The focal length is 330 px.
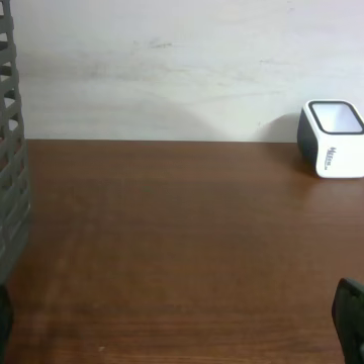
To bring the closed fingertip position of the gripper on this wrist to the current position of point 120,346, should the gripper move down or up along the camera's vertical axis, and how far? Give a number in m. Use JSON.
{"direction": "down", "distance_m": 0.095}

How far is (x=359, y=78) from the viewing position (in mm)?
572

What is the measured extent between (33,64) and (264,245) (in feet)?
1.612

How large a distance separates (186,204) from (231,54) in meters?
0.287

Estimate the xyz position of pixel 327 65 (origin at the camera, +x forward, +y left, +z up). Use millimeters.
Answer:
(562, -246, 199)

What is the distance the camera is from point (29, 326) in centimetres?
26.9

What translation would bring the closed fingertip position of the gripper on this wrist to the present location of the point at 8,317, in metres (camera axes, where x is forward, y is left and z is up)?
(-0.001, 0.047, -0.005)

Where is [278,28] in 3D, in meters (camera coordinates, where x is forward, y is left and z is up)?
(0.534, -0.156, 0.248)

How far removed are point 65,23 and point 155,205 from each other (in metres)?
0.349

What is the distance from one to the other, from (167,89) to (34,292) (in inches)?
16.09

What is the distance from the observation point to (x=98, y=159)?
1.762 feet

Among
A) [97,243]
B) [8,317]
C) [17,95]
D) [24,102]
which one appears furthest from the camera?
[24,102]

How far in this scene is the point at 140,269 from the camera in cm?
32.7

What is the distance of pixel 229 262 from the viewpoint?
0.337m

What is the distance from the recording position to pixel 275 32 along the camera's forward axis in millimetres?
538

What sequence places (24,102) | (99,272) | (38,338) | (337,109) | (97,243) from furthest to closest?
(24,102), (337,109), (97,243), (99,272), (38,338)

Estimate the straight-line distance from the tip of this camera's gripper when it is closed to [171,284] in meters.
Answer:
0.225

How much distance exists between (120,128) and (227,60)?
0.230 metres

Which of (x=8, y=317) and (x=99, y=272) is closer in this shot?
(x=8, y=317)

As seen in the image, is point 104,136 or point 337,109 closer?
point 337,109

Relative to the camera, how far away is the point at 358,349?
8.5 cm

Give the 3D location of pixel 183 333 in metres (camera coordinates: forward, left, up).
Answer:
(0.267, -0.001, -0.123)

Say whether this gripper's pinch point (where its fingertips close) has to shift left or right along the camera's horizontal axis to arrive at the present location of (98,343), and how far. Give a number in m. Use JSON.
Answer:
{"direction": "left", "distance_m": 0.063}

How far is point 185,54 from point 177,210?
0.289 meters

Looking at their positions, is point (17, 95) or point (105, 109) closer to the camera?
point (17, 95)

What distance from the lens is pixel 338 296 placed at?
0.095 m

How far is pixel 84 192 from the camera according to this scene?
0.447 metres
